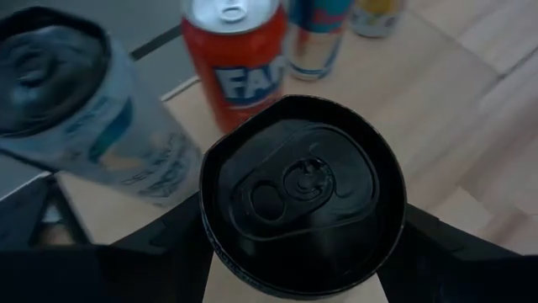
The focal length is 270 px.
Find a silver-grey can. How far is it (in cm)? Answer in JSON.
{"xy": [80, 110], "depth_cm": 8.8}
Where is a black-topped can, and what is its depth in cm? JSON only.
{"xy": [303, 194], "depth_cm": 7.3}
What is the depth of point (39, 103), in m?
0.09
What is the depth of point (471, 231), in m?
0.26
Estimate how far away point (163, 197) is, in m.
0.17
